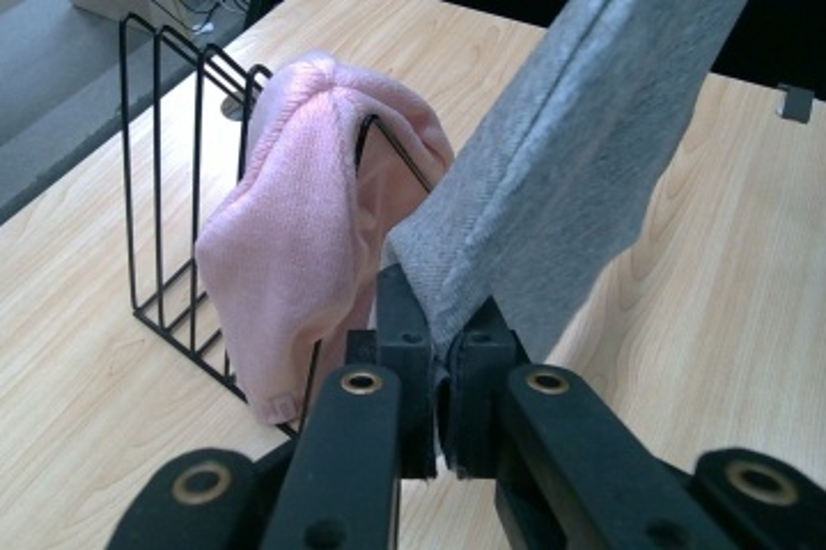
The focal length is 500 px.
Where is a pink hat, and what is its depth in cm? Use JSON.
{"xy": [313, 241], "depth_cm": 18.7}
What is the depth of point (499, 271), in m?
0.102
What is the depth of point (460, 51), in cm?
51.1
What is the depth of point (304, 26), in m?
0.553
